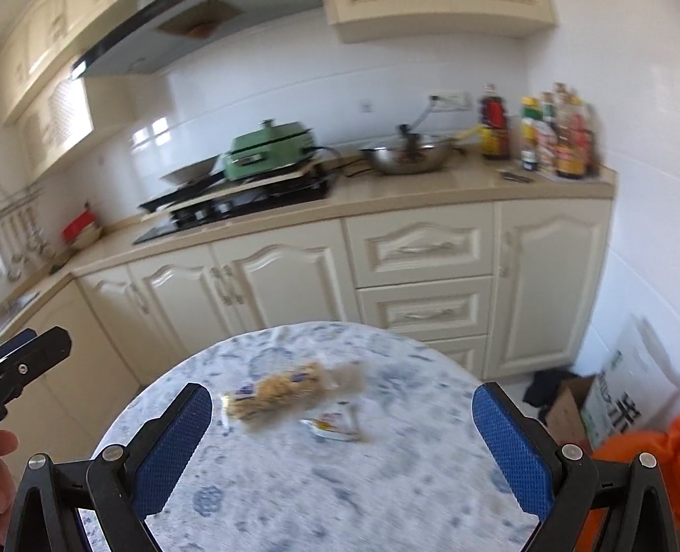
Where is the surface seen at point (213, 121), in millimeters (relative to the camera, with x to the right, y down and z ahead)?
(-549, -686, 1196)

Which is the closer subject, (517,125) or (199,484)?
(199,484)

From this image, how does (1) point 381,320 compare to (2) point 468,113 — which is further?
(2) point 468,113

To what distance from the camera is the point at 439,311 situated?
89.4 centimetres

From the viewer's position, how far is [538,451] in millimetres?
62

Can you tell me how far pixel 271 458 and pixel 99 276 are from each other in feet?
3.744

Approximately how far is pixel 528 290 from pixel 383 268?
1.468 ft

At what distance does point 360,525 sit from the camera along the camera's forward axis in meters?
0.214

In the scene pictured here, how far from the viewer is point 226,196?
0.956 meters

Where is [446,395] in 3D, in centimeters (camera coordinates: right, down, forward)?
(12.0, 13.3, 32.4)

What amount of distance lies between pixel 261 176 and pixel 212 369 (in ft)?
2.028

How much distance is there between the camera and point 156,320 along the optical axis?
41.70 inches

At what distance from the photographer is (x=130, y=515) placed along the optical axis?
1.55 inches

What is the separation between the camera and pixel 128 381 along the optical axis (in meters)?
1.247

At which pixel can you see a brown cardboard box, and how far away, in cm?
(569, 408), 71.2 cm

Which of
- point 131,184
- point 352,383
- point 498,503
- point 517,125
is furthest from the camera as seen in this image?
point 131,184

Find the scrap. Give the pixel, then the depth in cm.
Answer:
(328, 423), 32.2 cm

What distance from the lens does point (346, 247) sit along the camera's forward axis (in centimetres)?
82.3

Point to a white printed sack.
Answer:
(627,393)

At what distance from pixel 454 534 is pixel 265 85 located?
1418 mm
